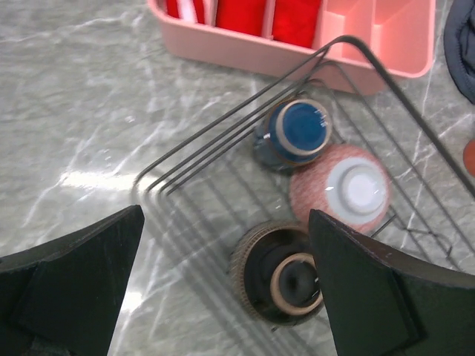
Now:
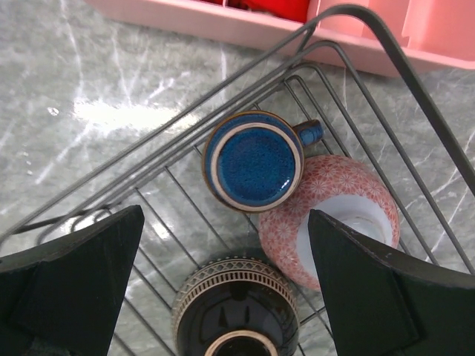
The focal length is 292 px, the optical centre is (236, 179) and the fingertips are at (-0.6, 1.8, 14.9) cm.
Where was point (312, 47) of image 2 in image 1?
[323, 64]
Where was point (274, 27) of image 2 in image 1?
[299, 53]
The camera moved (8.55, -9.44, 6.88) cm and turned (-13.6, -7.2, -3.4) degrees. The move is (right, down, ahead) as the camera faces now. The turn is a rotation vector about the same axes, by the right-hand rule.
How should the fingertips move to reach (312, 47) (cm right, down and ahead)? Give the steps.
Match in image 1: (323, 64)
Lens distortion: small
Corrected for the turn = (323, 64) rotated by (13.6, 7.2, 3.4) degrees = (391, -28)
Shift in x = 391 - 312 = 79 px
Pixels from centre = 391 - 236 = 155 px
Depth = (focal length · move right - pixels from centre · move ahead) / shift = (292 · 8.55 - 155 · 6.88) / 79 = (2496.6 - 1066.4) / 79 = 1430.2 / 79 = 18.1 cm
Right of the camera = (x - centre x) · depth / focal length = (312 - 236) · 18.1 / 292 = 4.7 cm
Down from the camera = (y - centre y) · depth / focal length = (47 - 179) · 18.1 / 292 = -8.2 cm
Offset = (right, down, depth) - fingertips = (4.7, -8.2, 18.1) - (-0.6, 1.8, 14.9) = (5.3, -10.0, 3.2) cm
Between the fingers? no
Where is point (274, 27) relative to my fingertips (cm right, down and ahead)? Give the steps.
Match in image 1: (299, 53)
Lens distortion: small
Corrected for the turn = (299, 53) rotated by (13.6, 7.2, 3.4) degrees = (363, -42)
Shift in x = 363 - 274 = 89 px
Pixels from centre = 363 - 236 = 127 px
Depth = (focal length · move right - pixels from centre · move ahead) / shift = (292 · 8.55 - 127 · 6.88) / 89 = (2496.6 - 873.76) / 89 = 1622.84 / 89 = 18.2 cm
Right of the camera ≈ 2.4 cm
Down from the camera ≈ -9.6 cm
Offset = (right, down, depth) - fingertips = (2.4, -9.6, 18.2) - (-0.6, 1.8, 14.9) = (3.0, -11.4, 3.3) cm
Between the fingers? no
